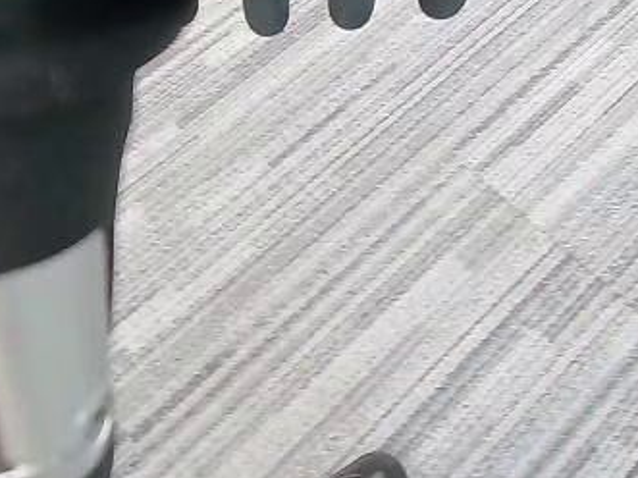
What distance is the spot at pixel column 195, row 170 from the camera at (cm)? approx. 65.3 cm
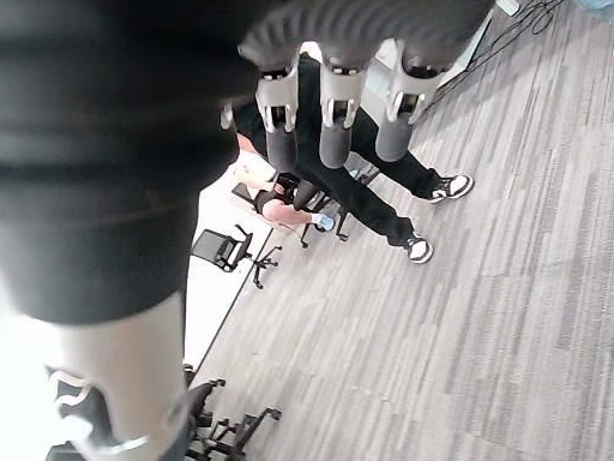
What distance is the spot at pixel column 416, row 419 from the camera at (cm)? approx. 121.9 cm
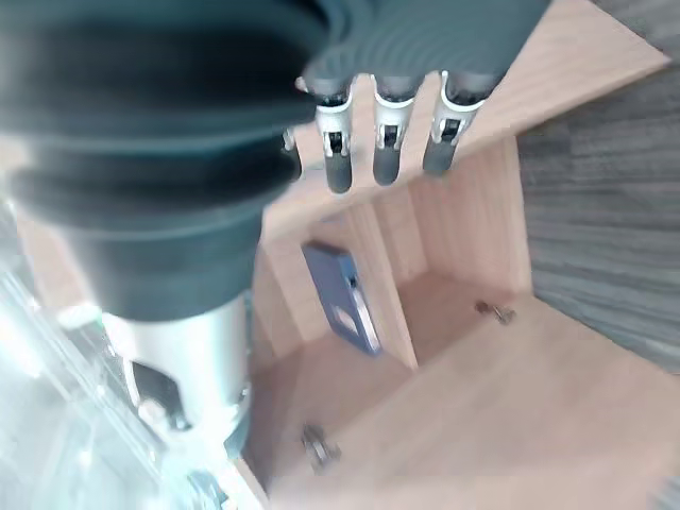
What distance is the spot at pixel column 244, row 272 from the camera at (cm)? approx. 9.1 cm
